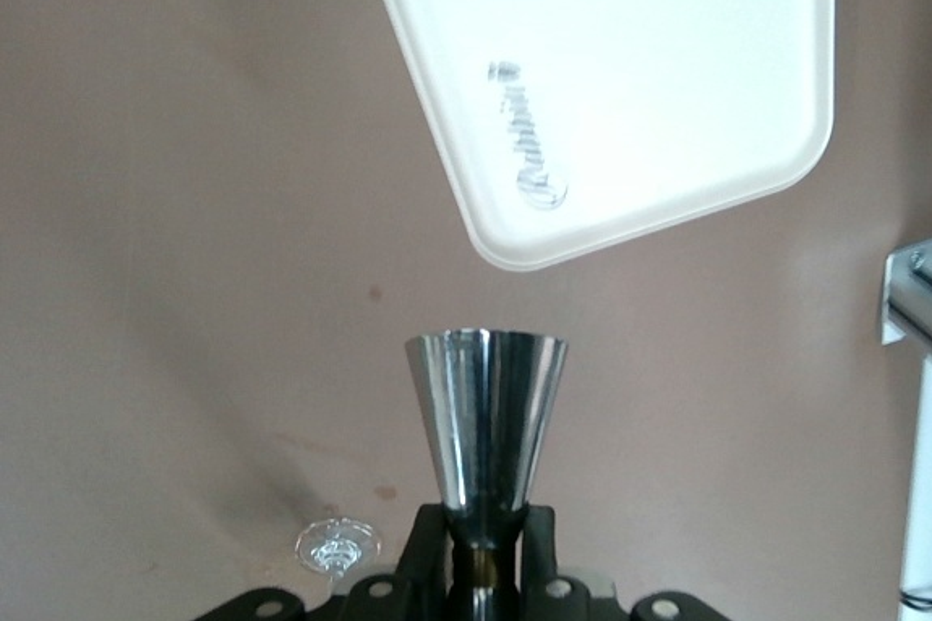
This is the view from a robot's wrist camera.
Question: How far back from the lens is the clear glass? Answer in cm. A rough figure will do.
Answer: Maybe 51 centimetres.

